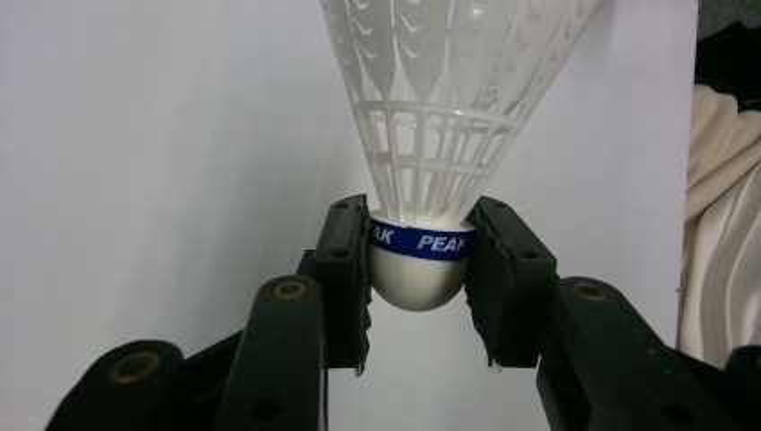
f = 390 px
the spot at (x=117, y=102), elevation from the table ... 0 mm
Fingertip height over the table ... 117 mm
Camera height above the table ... 229 mm
